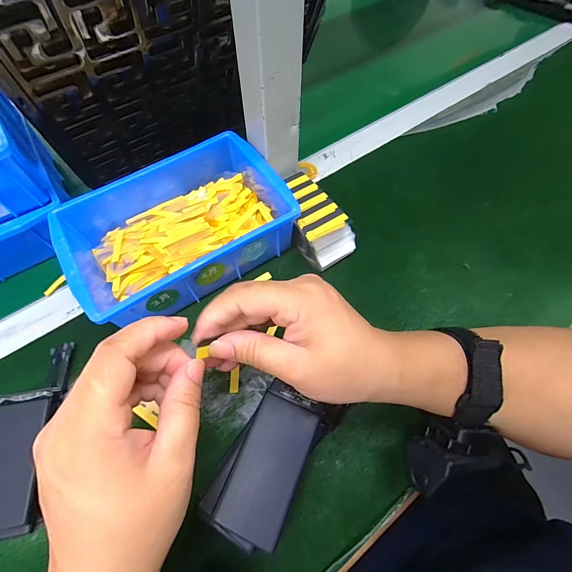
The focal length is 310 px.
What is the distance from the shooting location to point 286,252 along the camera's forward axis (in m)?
0.333

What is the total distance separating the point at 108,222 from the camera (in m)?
0.323

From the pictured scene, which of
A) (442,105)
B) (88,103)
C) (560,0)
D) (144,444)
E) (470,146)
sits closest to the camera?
(144,444)

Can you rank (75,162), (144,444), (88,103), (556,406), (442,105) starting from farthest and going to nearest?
(442,105) > (75,162) > (88,103) > (556,406) > (144,444)

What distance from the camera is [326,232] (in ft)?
0.980

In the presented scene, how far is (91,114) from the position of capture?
0.273 metres

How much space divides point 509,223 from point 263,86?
29.7 cm

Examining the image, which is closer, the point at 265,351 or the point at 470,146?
the point at 265,351

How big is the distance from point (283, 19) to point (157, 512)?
302 mm

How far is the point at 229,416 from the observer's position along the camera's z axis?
25.8 cm

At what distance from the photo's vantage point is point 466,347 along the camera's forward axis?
0.193 metres

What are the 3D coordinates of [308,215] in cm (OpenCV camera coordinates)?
(2.3, -7.0, 30.7)

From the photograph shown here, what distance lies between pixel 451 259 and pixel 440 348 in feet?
0.573

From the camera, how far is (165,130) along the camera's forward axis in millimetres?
357

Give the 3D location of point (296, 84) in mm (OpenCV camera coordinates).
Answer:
(9, -173, 266)

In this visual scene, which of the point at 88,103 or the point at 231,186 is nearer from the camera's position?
the point at 88,103

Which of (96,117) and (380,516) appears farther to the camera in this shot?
(96,117)

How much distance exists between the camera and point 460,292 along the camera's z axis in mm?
311

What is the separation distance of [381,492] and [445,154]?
395 millimetres

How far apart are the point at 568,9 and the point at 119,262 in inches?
34.29

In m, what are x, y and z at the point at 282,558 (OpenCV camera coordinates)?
(-0.002, 0.187, 0.213)

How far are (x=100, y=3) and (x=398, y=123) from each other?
37.1 cm

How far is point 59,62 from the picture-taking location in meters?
0.219
